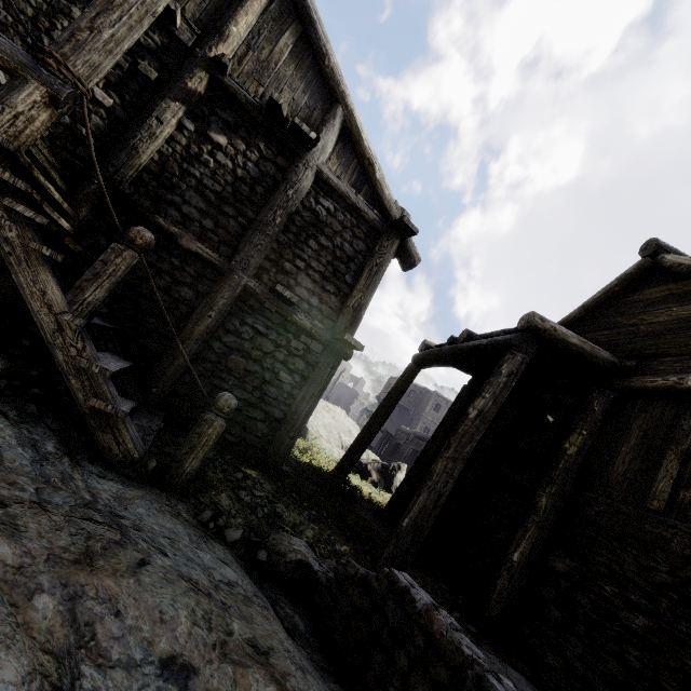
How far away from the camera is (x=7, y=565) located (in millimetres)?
2016

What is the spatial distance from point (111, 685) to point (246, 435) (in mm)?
4885

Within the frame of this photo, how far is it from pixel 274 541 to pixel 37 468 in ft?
8.63

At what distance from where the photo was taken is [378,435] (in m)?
40.4

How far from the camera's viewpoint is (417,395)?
1503 inches

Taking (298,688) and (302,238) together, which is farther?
(302,238)

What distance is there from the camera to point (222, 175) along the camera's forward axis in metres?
6.39

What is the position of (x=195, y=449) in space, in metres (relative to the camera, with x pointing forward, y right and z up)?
(4.20, -1.82, -1.27)

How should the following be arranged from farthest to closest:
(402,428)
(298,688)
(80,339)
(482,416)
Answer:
(402,428) → (482,416) → (80,339) → (298,688)

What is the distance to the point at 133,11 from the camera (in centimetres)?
385

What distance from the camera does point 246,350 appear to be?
21.4ft

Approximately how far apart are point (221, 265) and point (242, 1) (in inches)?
193

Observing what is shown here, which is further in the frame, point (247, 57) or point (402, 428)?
point (402, 428)

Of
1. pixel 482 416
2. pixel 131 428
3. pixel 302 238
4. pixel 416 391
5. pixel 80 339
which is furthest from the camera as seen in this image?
pixel 416 391

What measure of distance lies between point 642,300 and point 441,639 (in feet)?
26.4

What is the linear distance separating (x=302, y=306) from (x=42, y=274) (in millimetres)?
4170

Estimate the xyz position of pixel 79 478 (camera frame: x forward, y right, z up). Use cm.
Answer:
(327, -252, -126)

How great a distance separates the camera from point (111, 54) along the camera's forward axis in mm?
3836

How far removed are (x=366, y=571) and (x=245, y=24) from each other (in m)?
9.00

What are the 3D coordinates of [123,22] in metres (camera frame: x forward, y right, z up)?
(3.81, -2.44, 3.56)

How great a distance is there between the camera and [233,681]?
2.17m

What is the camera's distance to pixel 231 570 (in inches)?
129

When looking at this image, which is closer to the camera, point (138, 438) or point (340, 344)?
point (138, 438)
